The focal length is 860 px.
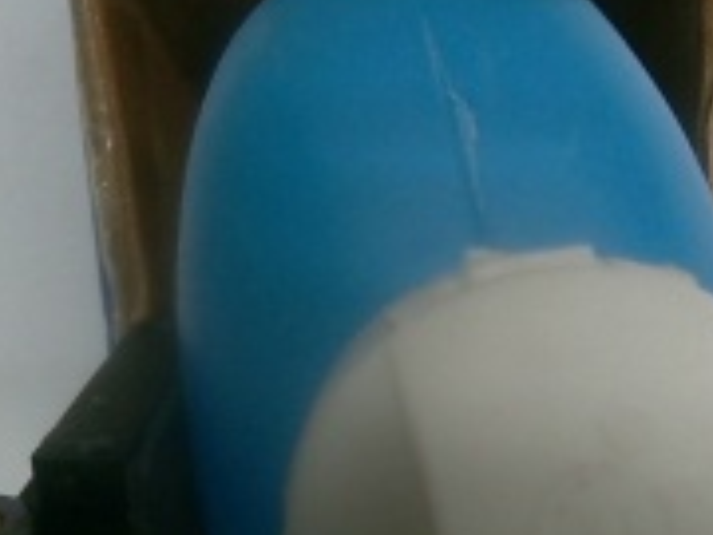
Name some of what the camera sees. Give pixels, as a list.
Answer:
- blue bottle (421, 168)

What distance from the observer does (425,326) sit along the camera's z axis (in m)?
0.067

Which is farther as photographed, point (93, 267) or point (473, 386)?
point (93, 267)

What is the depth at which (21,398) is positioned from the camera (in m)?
0.315

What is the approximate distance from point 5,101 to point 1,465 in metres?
0.133

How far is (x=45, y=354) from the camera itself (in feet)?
1.030

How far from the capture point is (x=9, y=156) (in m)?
0.309

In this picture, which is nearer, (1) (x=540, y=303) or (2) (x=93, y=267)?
(1) (x=540, y=303)

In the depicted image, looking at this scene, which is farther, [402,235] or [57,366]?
[57,366]

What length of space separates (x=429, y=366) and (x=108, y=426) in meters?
0.033

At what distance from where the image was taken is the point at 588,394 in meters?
0.061

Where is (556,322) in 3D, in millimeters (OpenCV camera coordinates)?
(15, 4, 65)

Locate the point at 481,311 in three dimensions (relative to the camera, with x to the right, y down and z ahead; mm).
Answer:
(10, 3, 66)

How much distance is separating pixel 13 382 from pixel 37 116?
0.316ft

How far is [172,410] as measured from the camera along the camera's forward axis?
85 millimetres

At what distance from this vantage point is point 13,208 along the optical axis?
311 millimetres

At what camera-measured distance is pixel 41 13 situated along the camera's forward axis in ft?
1.003
